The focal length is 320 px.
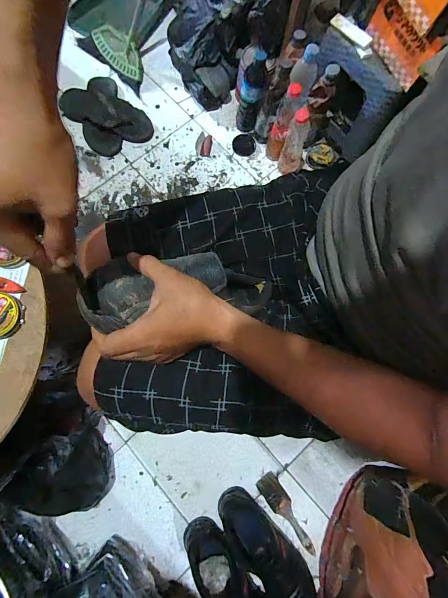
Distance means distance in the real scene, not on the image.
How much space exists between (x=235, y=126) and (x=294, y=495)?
1.05m

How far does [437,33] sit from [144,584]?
1.25 m

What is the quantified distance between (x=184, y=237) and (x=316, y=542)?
0.77 metres

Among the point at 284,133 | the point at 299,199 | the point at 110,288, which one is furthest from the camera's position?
the point at 284,133

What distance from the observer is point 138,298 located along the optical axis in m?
0.32

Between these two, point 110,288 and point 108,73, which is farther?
point 108,73

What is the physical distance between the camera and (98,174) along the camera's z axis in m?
0.93

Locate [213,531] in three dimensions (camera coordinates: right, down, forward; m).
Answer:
(-0.030, 0.520, 0.712)

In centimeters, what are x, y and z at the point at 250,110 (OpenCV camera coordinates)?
(6.8, -55.0, 94.1)

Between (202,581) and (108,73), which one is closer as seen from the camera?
(202,581)

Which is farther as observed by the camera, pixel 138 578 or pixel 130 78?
pixel 130 78

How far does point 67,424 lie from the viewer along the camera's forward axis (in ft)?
2.08

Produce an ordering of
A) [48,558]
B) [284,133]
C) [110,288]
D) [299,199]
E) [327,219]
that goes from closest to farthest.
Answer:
[110,288], [327,219], [299,199], [48,558], [284,133]

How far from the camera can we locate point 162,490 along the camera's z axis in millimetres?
752

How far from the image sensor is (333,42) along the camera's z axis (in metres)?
0.79

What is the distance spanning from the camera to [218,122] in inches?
39.42

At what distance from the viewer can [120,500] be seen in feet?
2.41

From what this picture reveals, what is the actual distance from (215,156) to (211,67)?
256mm

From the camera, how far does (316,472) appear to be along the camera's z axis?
0.80 m

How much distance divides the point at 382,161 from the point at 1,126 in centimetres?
29.3

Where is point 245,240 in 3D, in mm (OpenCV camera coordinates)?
(25, -77, 426)

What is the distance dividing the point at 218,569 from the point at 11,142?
0.83 meters

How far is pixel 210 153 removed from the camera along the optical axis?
0.98 meters
